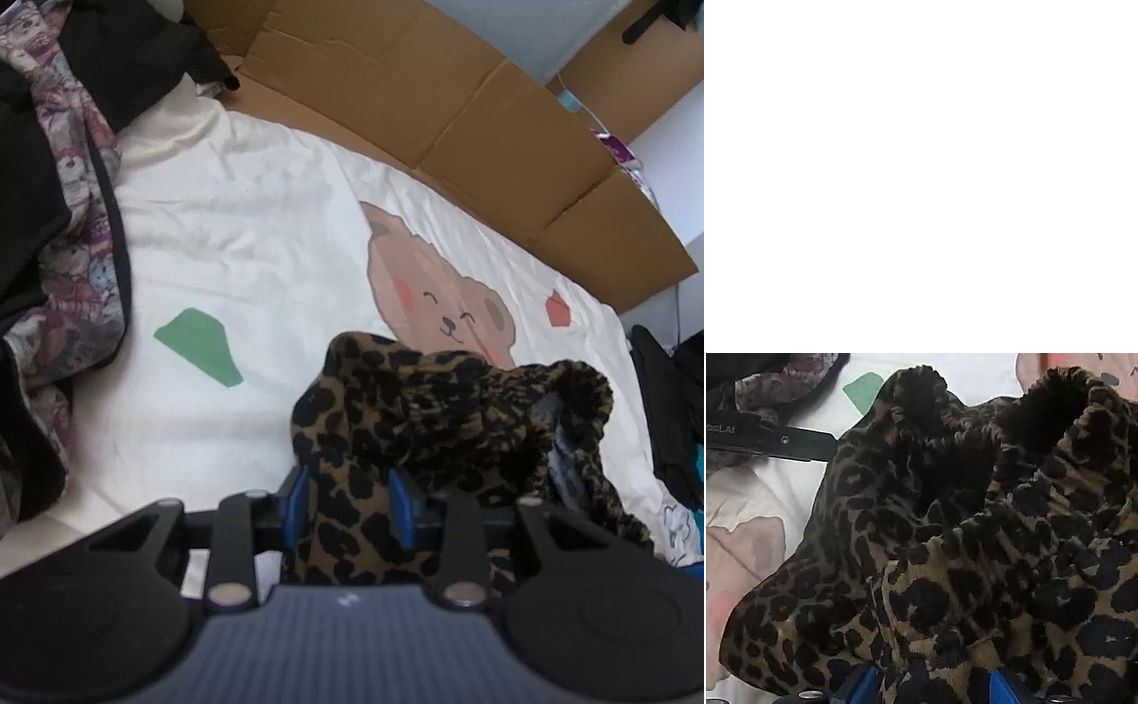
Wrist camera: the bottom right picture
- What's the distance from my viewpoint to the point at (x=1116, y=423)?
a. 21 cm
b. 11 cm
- a.
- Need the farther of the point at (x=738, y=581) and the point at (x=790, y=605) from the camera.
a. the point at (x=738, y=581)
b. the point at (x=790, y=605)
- a.
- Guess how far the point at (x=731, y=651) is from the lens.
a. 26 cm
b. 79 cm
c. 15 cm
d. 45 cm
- a.
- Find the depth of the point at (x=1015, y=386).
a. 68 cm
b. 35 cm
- b.
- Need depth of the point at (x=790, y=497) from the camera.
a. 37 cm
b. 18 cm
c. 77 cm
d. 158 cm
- a.
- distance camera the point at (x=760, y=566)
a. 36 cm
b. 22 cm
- a.
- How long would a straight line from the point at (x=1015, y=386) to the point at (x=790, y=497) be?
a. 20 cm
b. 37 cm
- a.
